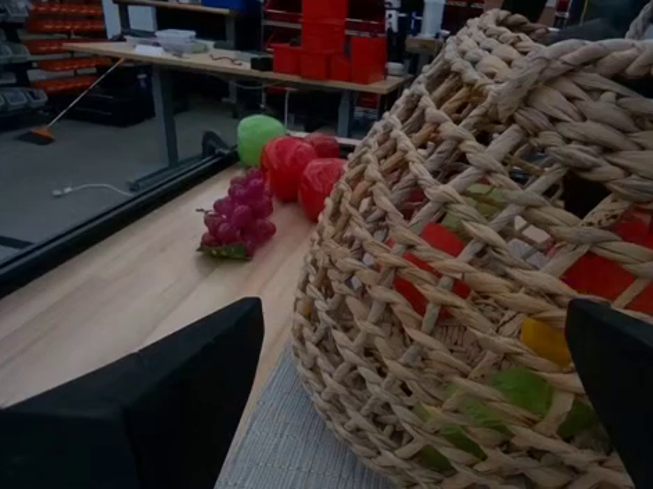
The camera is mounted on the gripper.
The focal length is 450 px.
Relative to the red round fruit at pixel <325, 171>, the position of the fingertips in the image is lower.
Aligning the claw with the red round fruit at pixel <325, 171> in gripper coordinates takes 3 inches to the left and 2 inches down.
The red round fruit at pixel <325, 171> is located 17 inches from the end effector's fingertips.
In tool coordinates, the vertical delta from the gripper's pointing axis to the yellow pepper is 1 inch down.
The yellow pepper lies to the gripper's right.
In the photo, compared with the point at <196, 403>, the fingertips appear higher.
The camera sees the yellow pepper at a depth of 6 inches.
